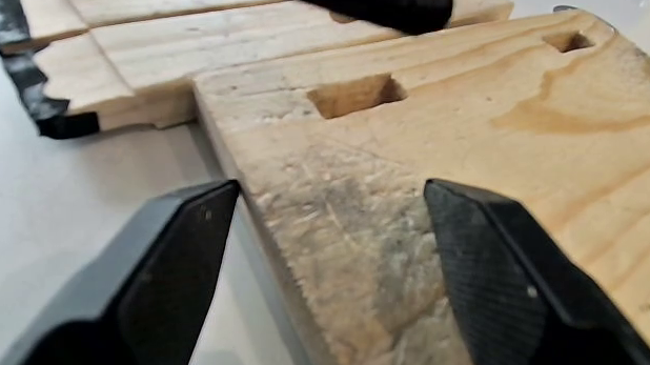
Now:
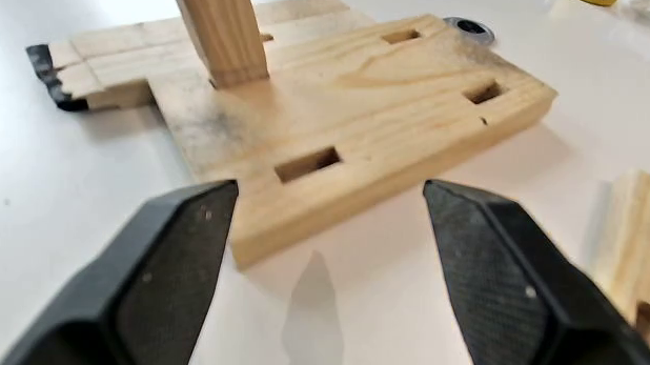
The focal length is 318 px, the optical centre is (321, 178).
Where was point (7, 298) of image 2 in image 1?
out of view
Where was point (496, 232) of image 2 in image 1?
on the gripper
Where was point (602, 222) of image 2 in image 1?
out of view
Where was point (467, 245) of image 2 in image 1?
on the gripper
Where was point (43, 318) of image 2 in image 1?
on the gripper
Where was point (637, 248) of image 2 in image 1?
out of view
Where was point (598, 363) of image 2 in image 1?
on the gripper
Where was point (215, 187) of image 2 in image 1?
on the gripper
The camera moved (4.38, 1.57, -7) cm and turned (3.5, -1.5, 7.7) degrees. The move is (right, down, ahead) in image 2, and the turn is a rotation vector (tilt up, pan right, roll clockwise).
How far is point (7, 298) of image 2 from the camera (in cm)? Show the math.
Match in image 1: out of view, so can't triangulate
Depth ~ 13.0 cm
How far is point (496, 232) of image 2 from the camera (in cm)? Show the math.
Match in image 1: it moves with the camera, so can't triangulate
Depth ~ 6.4 cm
